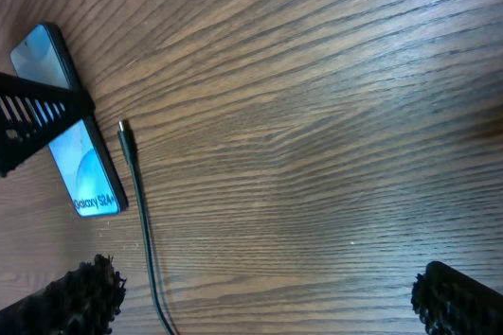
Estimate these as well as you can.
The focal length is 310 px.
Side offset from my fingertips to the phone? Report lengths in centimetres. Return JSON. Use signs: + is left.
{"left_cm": 18.5}
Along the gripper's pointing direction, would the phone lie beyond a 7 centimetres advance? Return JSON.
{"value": true}
